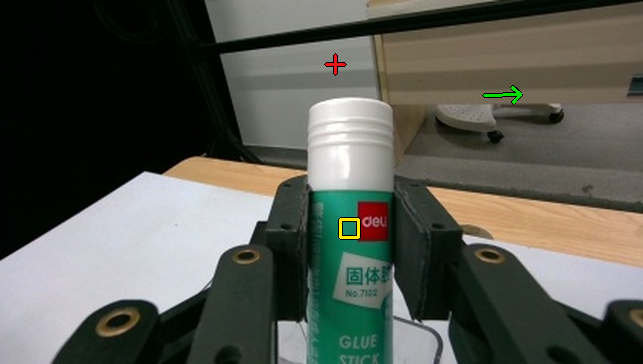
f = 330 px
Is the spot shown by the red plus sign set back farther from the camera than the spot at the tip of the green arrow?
yes

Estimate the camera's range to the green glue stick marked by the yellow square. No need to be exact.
about 3 inches

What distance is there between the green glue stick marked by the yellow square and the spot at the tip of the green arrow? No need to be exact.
about 52 inches

